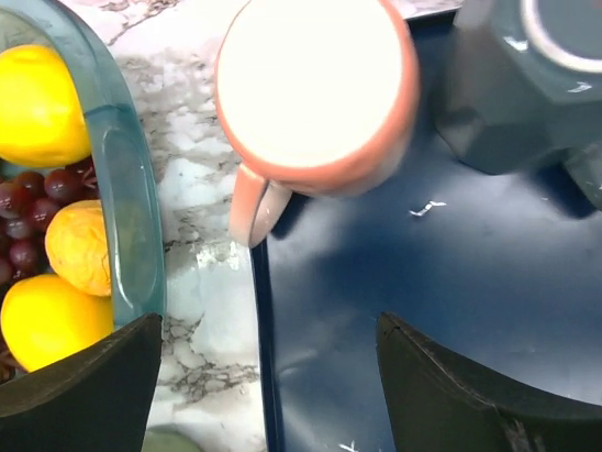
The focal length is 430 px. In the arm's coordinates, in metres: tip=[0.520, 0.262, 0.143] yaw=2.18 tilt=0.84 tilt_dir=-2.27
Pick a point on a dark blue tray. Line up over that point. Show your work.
Dark blue tray: at (447, 330)
Going straight down, the gripper lands at: (328, 285)
Offset right in the picture ≈ 0.070 m
Offset up in the picture ≈ -0.024 m
Picture right, in the arm's axes = (cos(yaw), sin(yaw)) = (cos(2.18), sin(2.18)) = (-0.572, 0.820)
Picture up, in the arm's axes = (-sin(yaw), cos(yaw)) = (-0.820, -0.572)
Move = offset right × picture right + offset up × picture up = 0.070 × (-0.572, 0.820) + (-0.024) × (-0.820, -0.572) = (-0.020, 0.071) m
Target = tip + move = (0.520, 0.262) + (-0.020, 0.071) = (0.500, 0.333) m
Length of the move = √((-0.020)² + 0.071²) = 0.074 m
Already lined up (within 0.02 m)? 0.074 ≥ 0.02, so no
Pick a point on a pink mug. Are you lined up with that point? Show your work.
Pink mug: at (315, 94)
Going straight down, the gripper lands at: (328, 285)
Offset right in the picture ≈ 0.012 m, after correcting for the viewing angle (in raw pixels, the point is left of the landing spot)
Offset up in the picture ≈ 0.085 m
Picture right, in the arm's axes = (cos(yaw), sin(yaw)) = (cos(2.18), sin(2.18)) = (-0.572, 0.820)
Picture up, in the arm's axes = (-sin(yaw), cos(yaw)) = (-0.820, -0.572)
Move = offset right × picture right + offset up × picture up = 0.012 × (-0.572, 0.820) + 0.085 × (-0.820, -0.572) = (-0.077, -0.039) m
Target = tip + move = (0.520, 0.262) + (-0.077, -0.039) = (0.443, 0.223) m
Length of the move = √((-0.077)² + (-0.039)²) = 0.086 m
Lined up (within 0.02 m)? 0.086 ≥ 0.02, so no
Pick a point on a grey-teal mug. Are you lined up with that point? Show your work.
Grey-teal mug: at (546, 77)
Going straight down, the gripper lands at: (328, 285)
Offset right in the picture ≈ 0.086 m
Offset up in the picture ≈ 0.078 m
Picture right, in the arm's axes = (cos(yaw), sin(yaw)) = (cos(2.18), sin(2.18)) = (-0.572, 0.820)
Picture up, in the arm's axes = (-sin(yaw), cos(yaw)) = (-0.820, -0.572)
Move = offset right × picture right + offset up × picture up = 0.086 × (-0.572, 0.820) + 0.078 × (-0.820, -0.572) = (-0.113, 0.026) m
Target = tip + move = (0.520, 0.262) + (-0.113, 0.026) = (0.407, 0.288) m
Length of the move = √((-0.113)² + 0.026²) = 0.116 m
Lined up (within 0.02 m)? 0.116 ≥ 0.02, so no
